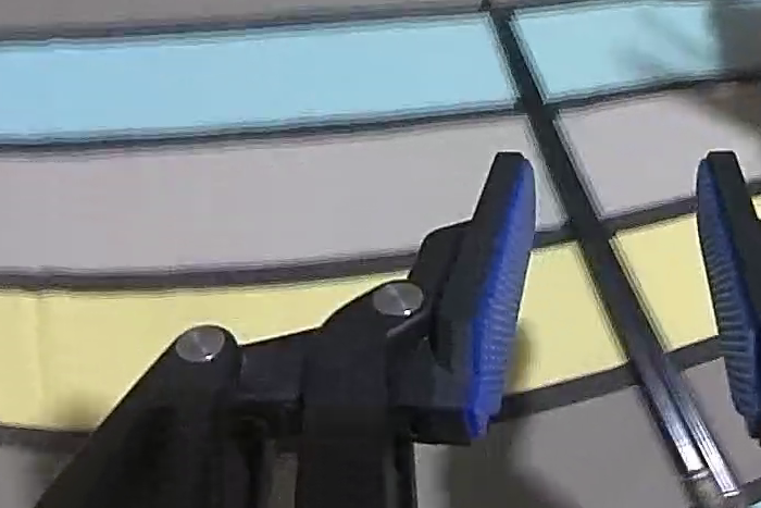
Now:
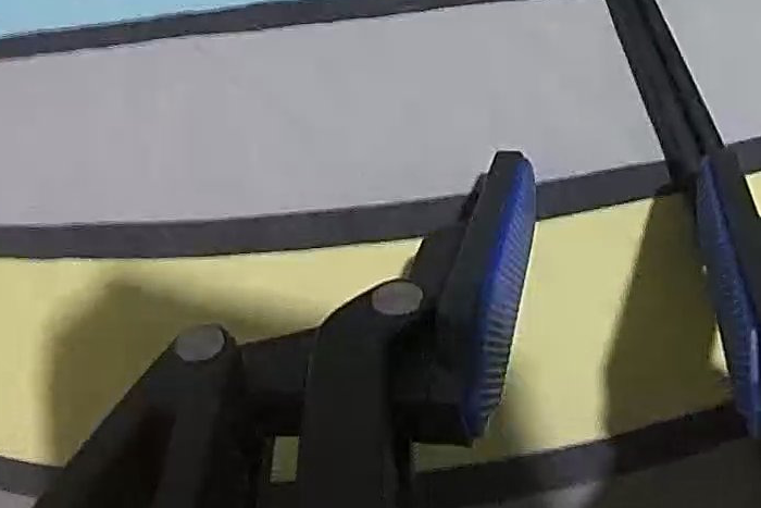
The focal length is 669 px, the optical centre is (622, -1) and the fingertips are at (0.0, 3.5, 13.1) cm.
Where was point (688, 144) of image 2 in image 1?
[584, 211]
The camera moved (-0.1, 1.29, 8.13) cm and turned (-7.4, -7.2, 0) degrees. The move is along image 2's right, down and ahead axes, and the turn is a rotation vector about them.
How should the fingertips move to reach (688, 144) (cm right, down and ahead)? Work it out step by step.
In image 1: (584, 211)
Lens distortion: too large to triangulate
Depth by eye ≈ 13.7 cm
Right of the camera = (x - centre x) * depth / focal length = (688 - 622) * 13.7 / 669 = 1.4 cm
Down from the camera = (y - centre y) * depth / focal length = (144 - (-1)) * 13.7 / 669 = 3.0 cm
Offset = (right, down, depth) - fingertips = (1.4, 3.0, 13.7) - (0.0, 3.5, 13.1) = (1.4, -0.5, 0.6) cm
Between the fingers? maybe
